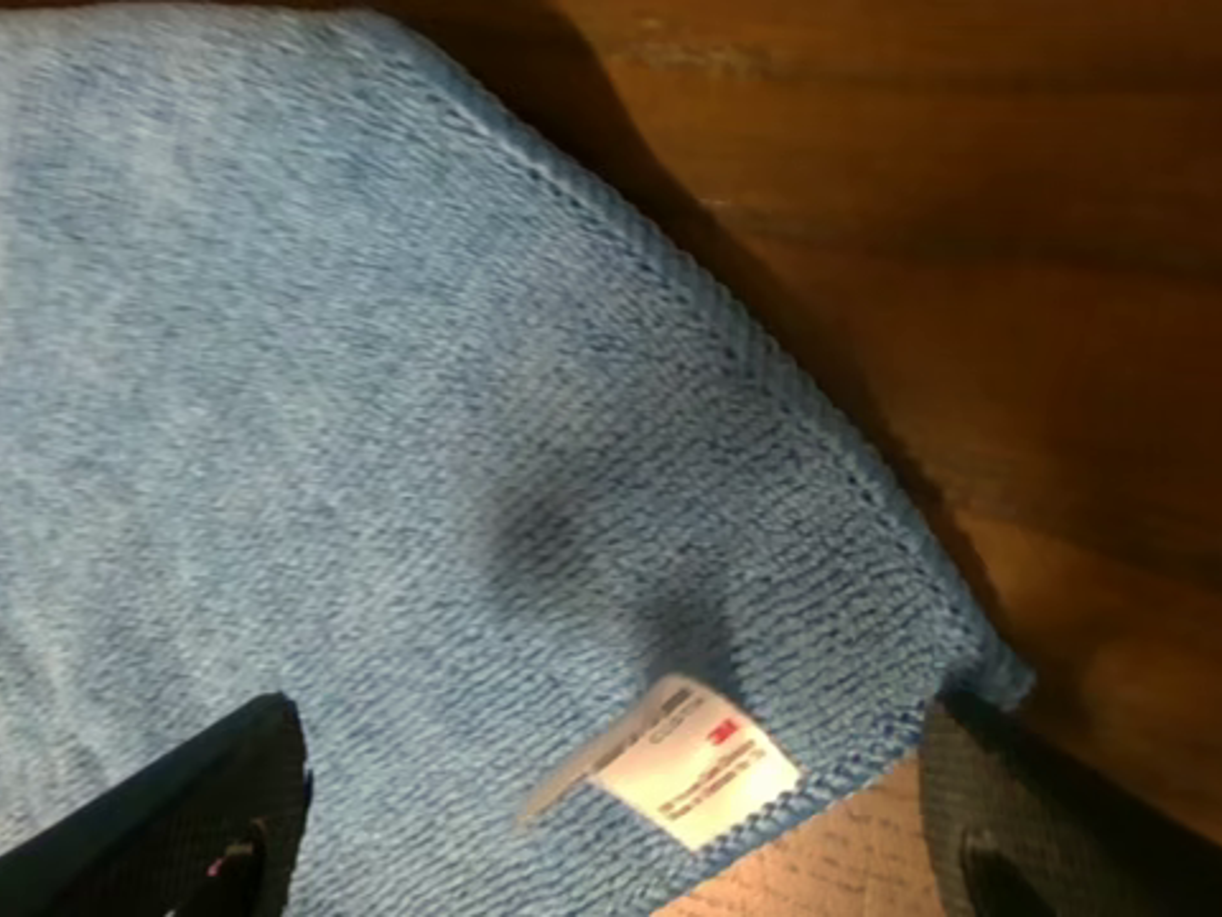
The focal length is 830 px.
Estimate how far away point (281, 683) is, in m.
0.143
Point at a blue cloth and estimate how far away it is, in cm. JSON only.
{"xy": [294, 411], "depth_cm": 12.7}
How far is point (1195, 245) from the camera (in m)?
0.076
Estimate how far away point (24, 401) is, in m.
0.149
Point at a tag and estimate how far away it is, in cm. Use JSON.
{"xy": [686, 760], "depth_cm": 11.1}
